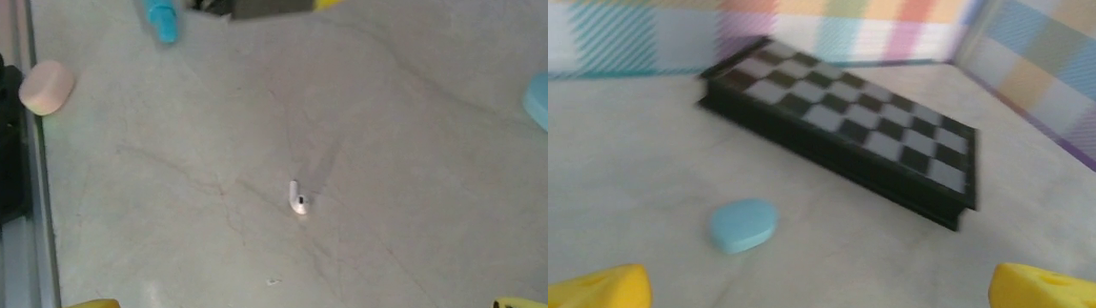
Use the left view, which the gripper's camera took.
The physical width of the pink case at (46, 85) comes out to 44 mm.
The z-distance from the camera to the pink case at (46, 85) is 425 mm.
